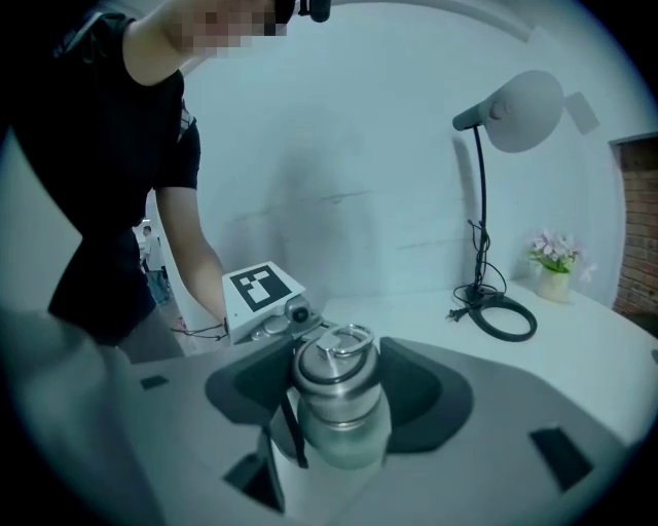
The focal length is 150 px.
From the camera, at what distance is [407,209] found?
0.380 metres

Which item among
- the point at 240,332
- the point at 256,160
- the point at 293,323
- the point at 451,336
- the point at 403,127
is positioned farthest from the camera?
the point at 256,160

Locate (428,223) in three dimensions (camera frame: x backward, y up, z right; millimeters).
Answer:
(-377, 103, 257)

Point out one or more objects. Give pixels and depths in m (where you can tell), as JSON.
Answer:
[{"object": "lid", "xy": [334, 369], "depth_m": 0.074}, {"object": "small ring", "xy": [348, 336]}]

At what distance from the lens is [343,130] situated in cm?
36.0

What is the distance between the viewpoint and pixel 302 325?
0.533 ft

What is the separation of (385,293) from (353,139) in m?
0.450

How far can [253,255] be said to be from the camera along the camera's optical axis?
488 millimetres

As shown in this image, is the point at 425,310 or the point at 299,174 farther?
the point at 299,174

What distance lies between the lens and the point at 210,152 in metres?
0.439

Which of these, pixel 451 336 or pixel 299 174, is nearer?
pixel 451 336

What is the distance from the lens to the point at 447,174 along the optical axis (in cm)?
33.8

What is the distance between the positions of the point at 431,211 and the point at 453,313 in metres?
0.267

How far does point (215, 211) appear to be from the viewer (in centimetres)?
48.2

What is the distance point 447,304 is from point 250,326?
16.49 inches

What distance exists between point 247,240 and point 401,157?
1.755 feet

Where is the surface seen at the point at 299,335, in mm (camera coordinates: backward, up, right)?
(-157, -81, -37)

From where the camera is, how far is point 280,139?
1.285 feet
